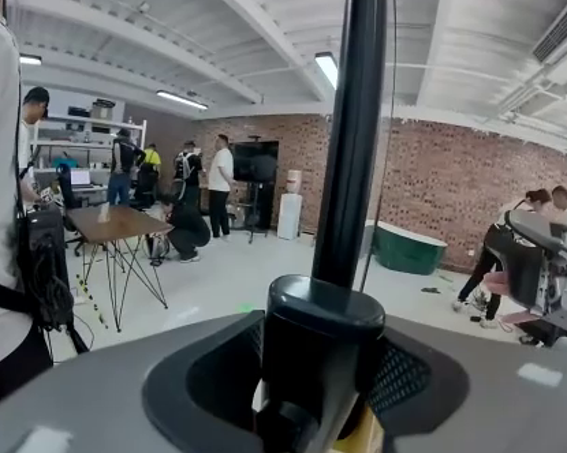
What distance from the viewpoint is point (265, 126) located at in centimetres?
391.8

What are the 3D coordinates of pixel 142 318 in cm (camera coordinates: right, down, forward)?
(-109.5, 71.7, 138.2)

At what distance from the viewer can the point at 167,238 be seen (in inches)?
90.53

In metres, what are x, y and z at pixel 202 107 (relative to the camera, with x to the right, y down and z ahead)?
(-1.707, -2.453, 3.779)

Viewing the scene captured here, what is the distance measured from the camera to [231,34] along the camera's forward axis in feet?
6.189

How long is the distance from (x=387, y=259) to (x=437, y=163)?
1.735m

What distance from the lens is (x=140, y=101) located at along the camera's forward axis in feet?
10.809

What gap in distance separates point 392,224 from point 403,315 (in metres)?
1.807

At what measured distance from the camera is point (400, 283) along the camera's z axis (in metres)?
2.358

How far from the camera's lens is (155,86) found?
126.20 inches

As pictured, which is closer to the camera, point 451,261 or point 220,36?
point 220,36

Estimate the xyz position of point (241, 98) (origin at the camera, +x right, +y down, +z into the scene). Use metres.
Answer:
(-0.969, -2.789, 4.040)

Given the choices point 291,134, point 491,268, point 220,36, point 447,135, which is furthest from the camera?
point 291,134

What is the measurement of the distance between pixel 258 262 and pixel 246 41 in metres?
2.848

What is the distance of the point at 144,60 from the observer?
237.8 cm

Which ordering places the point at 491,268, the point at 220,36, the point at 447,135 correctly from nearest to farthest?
the point at 491,268 < the point at 220,36 < the point at 447,135

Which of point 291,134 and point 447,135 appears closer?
point 447,135

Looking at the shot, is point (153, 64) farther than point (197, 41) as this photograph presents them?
Yes

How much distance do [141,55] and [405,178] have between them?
454.7 cm

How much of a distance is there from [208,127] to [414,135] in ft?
14.835

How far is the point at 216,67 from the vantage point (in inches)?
107.98

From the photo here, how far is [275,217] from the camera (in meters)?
4.133

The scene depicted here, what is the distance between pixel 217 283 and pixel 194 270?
0.379 m
